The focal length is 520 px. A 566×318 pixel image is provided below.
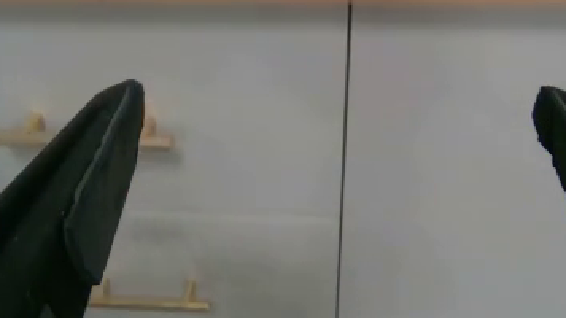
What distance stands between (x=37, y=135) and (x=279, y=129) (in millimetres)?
178

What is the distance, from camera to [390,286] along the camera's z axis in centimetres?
55.2

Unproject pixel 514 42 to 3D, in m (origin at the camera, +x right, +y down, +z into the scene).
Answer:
(0.138, -0.070, 0.299)

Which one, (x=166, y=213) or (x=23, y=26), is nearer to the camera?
(x=23, y=26)

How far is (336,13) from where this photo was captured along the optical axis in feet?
0.976

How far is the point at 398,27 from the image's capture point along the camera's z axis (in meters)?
0.299

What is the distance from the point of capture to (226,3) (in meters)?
0.295

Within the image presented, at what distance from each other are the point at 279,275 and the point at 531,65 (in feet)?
1.091

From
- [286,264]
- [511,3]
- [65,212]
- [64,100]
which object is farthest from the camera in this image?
[286,264]

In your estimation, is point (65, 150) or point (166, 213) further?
point (166, 213)

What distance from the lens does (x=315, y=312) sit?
0.602 meters

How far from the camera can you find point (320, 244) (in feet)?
1.624

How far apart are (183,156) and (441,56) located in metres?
0.210

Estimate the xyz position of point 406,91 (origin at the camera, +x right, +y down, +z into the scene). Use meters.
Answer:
(0.082, -0.045, 0.338)

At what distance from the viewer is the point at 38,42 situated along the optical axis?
32.8 centimetres

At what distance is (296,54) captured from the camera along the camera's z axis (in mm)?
322

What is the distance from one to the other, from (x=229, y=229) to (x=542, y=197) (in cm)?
27.4

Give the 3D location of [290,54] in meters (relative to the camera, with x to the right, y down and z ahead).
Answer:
(0.005, -0.065, 0.322)

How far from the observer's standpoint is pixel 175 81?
0.348 metres

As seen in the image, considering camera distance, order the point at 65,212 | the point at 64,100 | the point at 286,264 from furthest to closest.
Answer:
the point at 286,264 > the point at 64,100 > the point at 65,212

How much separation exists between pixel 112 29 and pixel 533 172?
1.072ft

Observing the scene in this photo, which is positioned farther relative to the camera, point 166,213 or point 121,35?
point 166,213

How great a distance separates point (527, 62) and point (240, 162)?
0.218 metres
